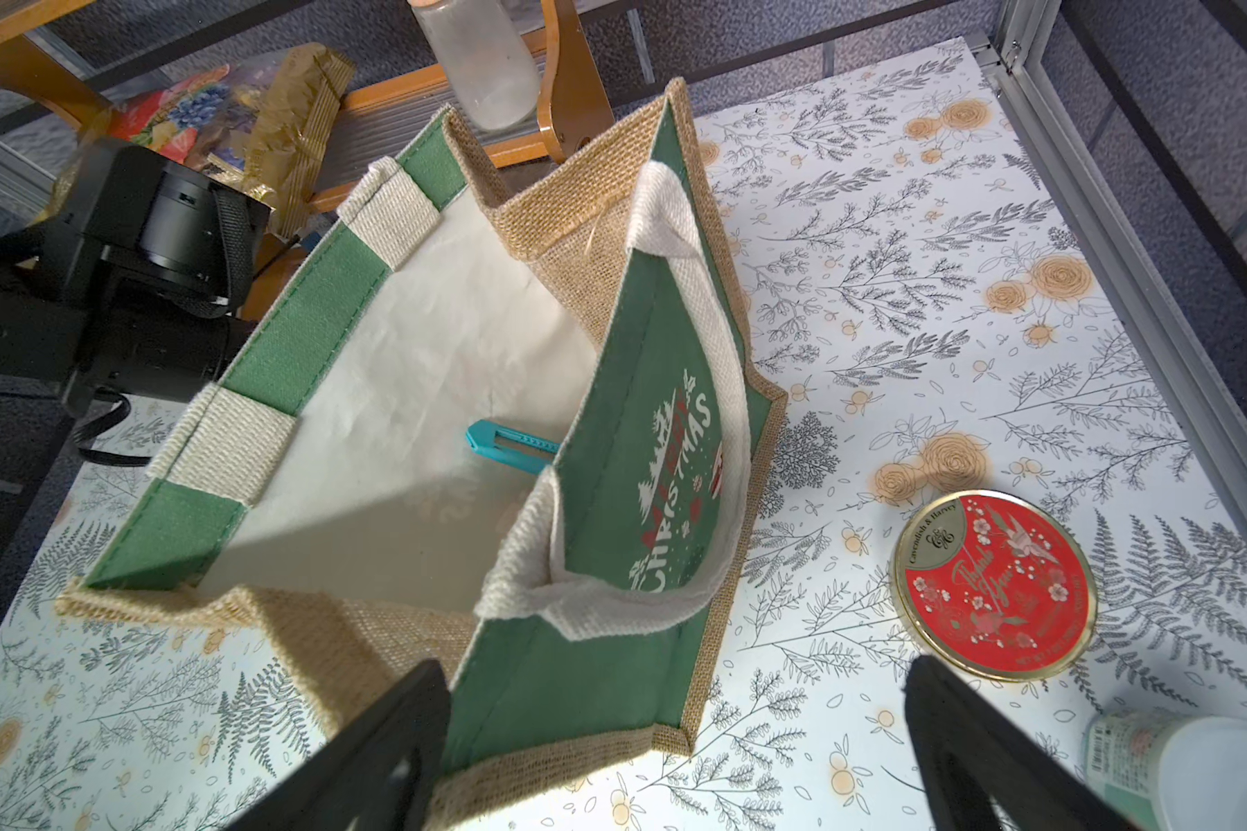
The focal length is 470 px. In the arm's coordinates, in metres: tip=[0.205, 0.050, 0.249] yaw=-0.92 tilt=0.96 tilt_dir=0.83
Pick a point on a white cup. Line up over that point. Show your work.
White cup: at (1223, 776)
Going straight down, the gripper lands at: (765, 678)
Gap right in the picture ≈ 0.192 m
Gap up in the picture ≈ -0.032 m
Picture right, in the arm's axes = (cos(yaw), sin(yaw)) = (cos(-0.92), sin(-0.92)) = (0.606, -0.796)
Picture up, in the arm's axes = (-sin(yaw), cos(yaw)) = (0.796, 0.606)
Move = gap right * picture right + gap up * picture up = 0.192 * (0.606, -0.796) + (-0.032) * (0.796, 0.606) = (0.091, -0.172) m
Target = tip + move = (0.205, 0.050) + (0.091, -0.172) = (0.296, -0.122) m
Distance to move = sqrt(0.091^2 + (-0.172)^2) = 0.195 m
Lined up before moving (within 0.02 m)? 0.195 >= 0.02, so no
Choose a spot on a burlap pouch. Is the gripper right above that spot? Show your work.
Burlap pouch: at (647, 503)
Going straight down, the gripper lands at: (765, 678)
Gap right in the picture ≈ -0.030 m
Gap up in the picture ≈ 0.061 m
Picture right, in the arm's axes = (cos(yaw), sin(yaw)) = (cos(-0.92), sin(-0.92)) = (0.606, -0.796)
Picture up, in the arm's axes = (-sin(yaw), cos(yaw)) = (0.796, 0.606)
Move = gap right * picture right + gap up * picture up = -0.030 * (0.606, -0.796) + 0.061 * (0.796, 0.606) = (0.030, 0.061) m
Target = tip + move = (0.205, 0.050) + (0.030, 0.061) = (0.235, 0.111) m
Distance to move = sqrt(0.030^2 + 0.061^2) = 0.068 m
Lined up (within 0.02 m)? 0.068 >= 0.02, so no
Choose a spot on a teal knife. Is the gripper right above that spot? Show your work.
Teal knife: at (503, 443)
Going straight down, the gripper lands at: (765, 678)
Gap right in the picture ≈ -0.160 m
Gap up in the picture ≈ 0.132 m
Picture right, in the arm's axes = (cos(yaw), sin(yaw)) = (cos(-0.92), sin(-0.92)) = (0.606, -0.796)
Picture up, in the arm's axes = (-sin(yaw), cos(yaw)) = (0.796, 0.606)
Move = gap right * picture right + gap up * picture up = -0.160 * (0.606, -0.796) + 0.132 * (0.796, 0.606) = (0.008, 0.207) m
Target = tip + move = (0.205, 0.050) + (0.008, 0.207) = (0.213, 0.257) m
Distance to move = sqrt(0.008^2 + 0.207^2) = 0.207 m
Lined up (within 0.02 m)? 0.207 >= 0.02, so no
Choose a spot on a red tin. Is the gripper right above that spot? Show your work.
Red tin: at (998, 584)
Going straight down, the gripper lands at: (765, 678)
Gap right in the picture ≈ 0.139 m
Gap up in the picture ≈ 0.047 m
Picture right, in the arm's axes = (cos(yaw), sin(yaw)) = (cos(-0.92), sin(-0.92)) = (0.606, -0.796)
Picture up, in the arm's axes = (-sin(yaw), cos(yaw)) = (0.796, 0.606)
Move = gap right * picture right + gap up * picture up = 0.139 * (0.606, -0.796) + 0.047 * (0.796, 0.606) = (0.122, -0.082) m
Target = tip + move = (0.205, 0.050) + (0.122, -0.082) = (0.327, -0.032) m
Distance to move = sqrt(0.122^2 + (-0.082)^2) = 0.147 m
Lined up (within 0.02 m)? 0.147 >= 0.02, so no
